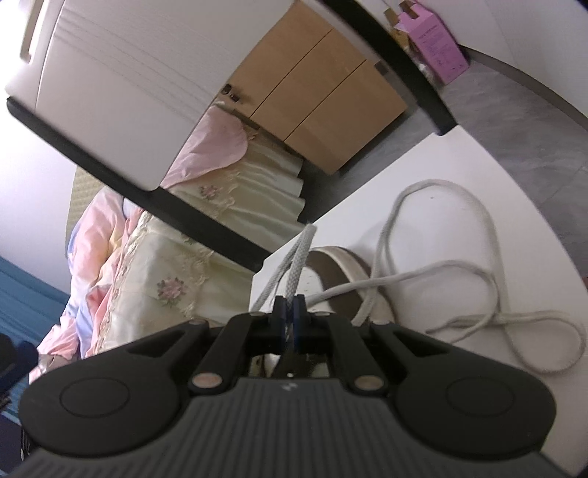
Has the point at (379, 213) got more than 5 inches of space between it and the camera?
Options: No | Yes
Yes
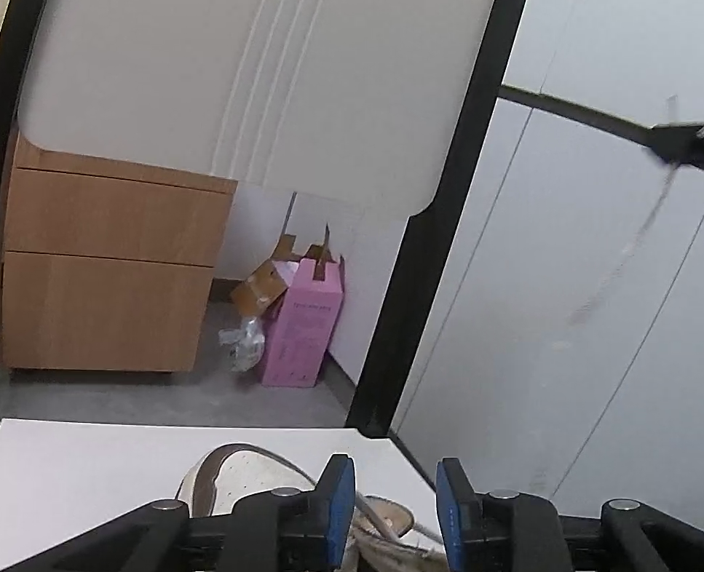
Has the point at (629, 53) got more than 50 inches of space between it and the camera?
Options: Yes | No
No
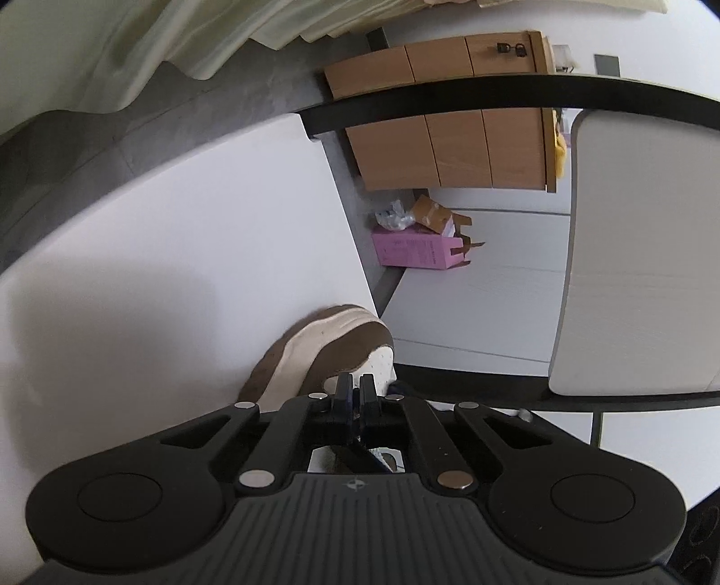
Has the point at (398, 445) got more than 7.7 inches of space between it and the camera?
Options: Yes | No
No
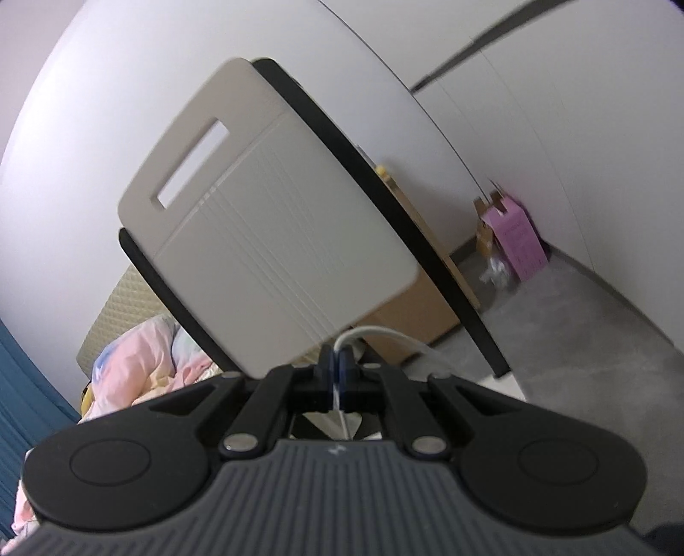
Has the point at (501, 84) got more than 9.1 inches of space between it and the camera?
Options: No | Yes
Yes
